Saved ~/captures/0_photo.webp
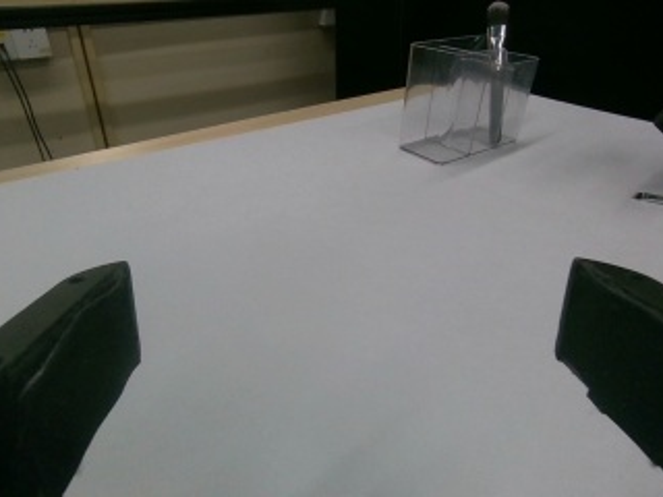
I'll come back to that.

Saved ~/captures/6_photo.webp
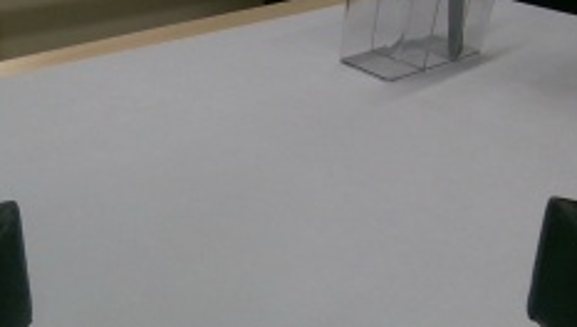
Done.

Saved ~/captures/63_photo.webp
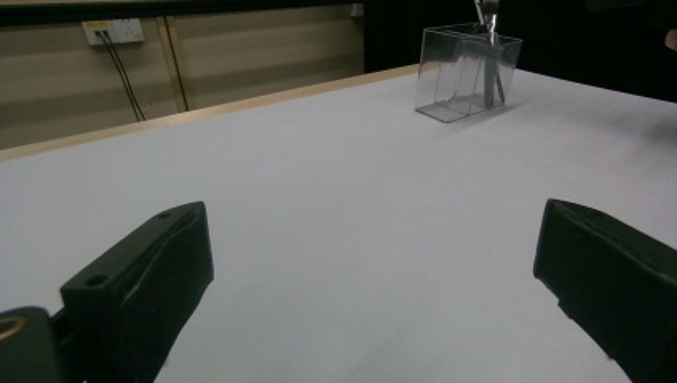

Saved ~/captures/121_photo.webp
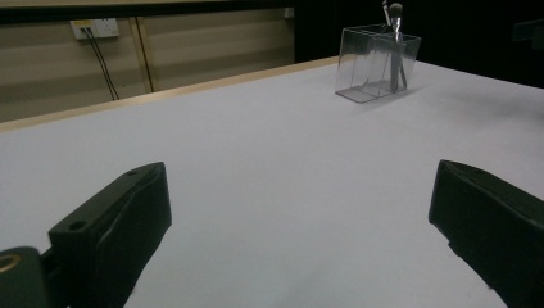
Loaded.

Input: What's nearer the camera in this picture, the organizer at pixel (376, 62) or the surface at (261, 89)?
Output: The organizer at pixel (376, 62).
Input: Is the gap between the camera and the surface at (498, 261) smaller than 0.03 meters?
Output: No.
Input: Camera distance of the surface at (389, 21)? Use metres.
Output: 0.451 meters.
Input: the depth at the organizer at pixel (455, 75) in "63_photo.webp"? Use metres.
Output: 0.392 meters.
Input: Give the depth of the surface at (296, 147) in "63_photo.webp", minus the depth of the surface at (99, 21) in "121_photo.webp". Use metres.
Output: -0.827 meters.
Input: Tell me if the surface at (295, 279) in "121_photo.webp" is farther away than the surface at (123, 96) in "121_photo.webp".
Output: No.
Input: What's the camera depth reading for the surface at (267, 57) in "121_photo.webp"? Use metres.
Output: 1.861 meters.
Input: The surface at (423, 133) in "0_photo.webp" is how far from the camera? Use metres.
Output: 0.438 meters.
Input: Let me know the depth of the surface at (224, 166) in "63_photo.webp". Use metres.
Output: 0.326 meters.
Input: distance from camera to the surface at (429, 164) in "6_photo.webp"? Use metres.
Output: 0.328 meters.
